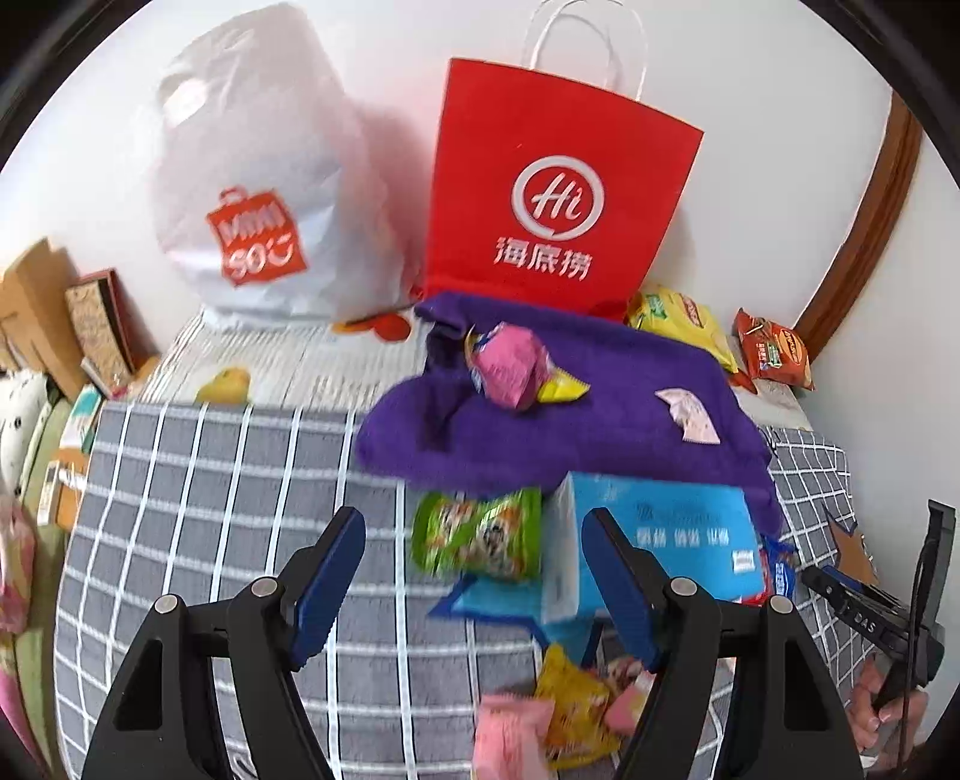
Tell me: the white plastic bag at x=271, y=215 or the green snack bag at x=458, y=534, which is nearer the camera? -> The green snack bag
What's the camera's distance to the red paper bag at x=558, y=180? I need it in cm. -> 26.7 centimeters
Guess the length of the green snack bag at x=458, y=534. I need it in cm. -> 7.4 centimeters
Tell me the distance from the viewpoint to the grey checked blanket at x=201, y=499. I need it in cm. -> 20.7 centimeters
